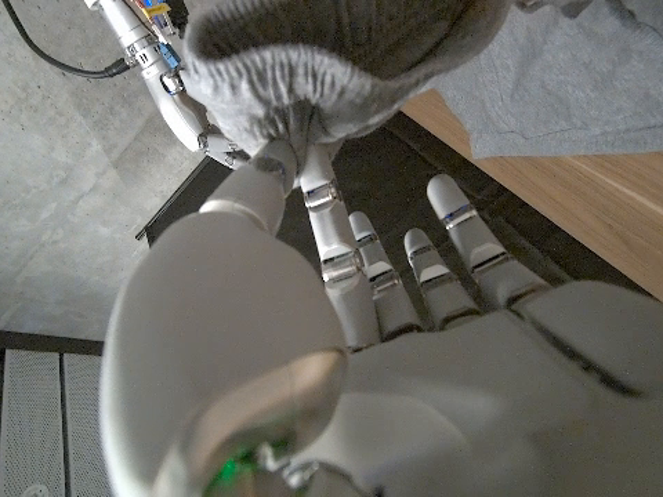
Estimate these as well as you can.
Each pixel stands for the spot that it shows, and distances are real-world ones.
the point at [32, 78] to the point at [158, 29] dist: 69.6 centimetres.
the point at [39, 418]/the point at [44, 98] closer to camera: The point at [44, 98].
the point at [158, 29] depth: 37.6 centimetres.
the point at [188, 108] camera distance: 40.9 centimetres.
the point at [526, 104] depth estimate: 39.0 centimetres.
nearer item, the point at [32, 78] vs the point at [46, 315]: The point at [32, 78].
